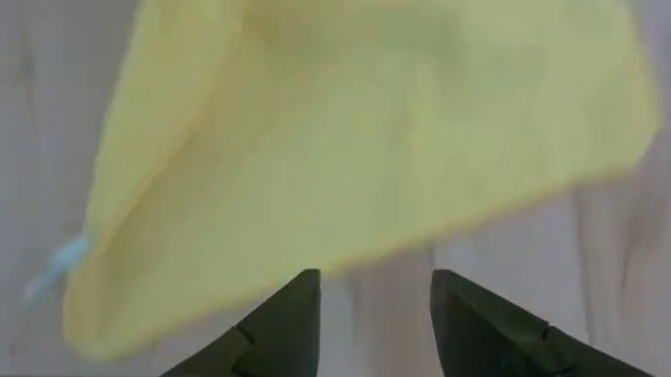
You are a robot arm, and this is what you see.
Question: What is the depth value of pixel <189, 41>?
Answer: about 19.8 cm

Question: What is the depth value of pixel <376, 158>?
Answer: about 20.8 cm

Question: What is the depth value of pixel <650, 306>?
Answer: about 22.5 cm

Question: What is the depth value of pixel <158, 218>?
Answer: about 18.6 cm

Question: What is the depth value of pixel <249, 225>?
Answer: about 19.3 cm

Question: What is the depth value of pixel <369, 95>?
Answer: about 21.1 cm

